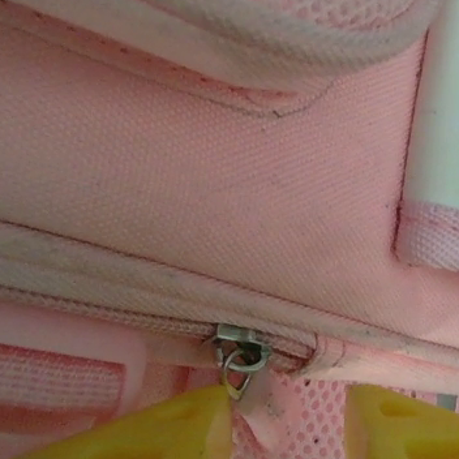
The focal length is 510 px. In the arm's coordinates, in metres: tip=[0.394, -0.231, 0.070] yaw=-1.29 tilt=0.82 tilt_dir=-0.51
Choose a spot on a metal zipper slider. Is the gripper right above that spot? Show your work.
Metal zipper slider: at (240, 346)
Spot straight below the gripper: (272, 404)
Error right in the picture ≈ -0.010 m
Error up in the picture ≈ 0.012 m
Picture right, in the arm's axes = (cos(yaw), sin(yaw)) = (cos(-1.29), sin(-1.29)) = (0.277, -0.961)
Picture up, in the arm's axes = (-sin(yaw), cos(yaw)) = (0.961, 0.277)
Move = error right * picture right + error up * picture up = -0.010 * (0.277, -0.961) + 0.012 * (0.961, 0.277) = (0.009, 0.013) m
Target = tip + move = (0.394, -0.231) + (0.009, 0.013) = (0.403, -0.218) m
Distance to move = sqrt(0.009^2 + 0.013^2) = 0.016 m
Lined up (within 0.02 m)? 0.016 < 0.02, so yes
